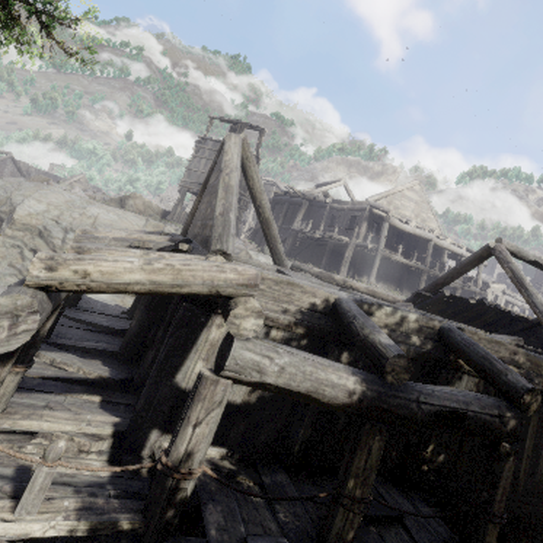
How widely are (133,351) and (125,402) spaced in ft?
8.57

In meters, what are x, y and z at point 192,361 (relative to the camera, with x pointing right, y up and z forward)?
(-1.20, -1.40, 7.79)

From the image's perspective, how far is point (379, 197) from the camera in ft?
105

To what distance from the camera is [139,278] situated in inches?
219

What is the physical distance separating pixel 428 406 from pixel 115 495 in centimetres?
410

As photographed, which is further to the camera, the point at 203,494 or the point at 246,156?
the point at 246,156

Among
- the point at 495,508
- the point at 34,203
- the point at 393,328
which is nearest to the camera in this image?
the point at 495,508

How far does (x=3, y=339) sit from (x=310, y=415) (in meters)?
4.94

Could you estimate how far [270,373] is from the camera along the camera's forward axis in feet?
18.8

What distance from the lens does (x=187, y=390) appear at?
7.79 meters

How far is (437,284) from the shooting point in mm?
16990

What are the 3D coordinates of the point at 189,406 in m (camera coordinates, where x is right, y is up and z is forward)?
(-0.90, -1.53, 5.66)

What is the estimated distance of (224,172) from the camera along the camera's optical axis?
10.5m

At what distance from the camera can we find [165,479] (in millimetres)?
5529

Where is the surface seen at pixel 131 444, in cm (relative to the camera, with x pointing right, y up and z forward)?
(-203, -254, 751)

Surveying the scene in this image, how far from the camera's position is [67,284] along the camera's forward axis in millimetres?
5368

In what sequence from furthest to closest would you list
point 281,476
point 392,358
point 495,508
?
point 281,476, point 495,508, point 392,358

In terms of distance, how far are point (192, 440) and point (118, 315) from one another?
38.1 feet

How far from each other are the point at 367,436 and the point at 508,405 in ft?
7.74

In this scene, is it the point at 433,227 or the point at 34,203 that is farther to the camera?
the point at 433,227

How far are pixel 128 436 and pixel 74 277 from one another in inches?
128

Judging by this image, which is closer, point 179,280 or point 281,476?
point 179,280

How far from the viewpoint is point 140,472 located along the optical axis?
7.22 m
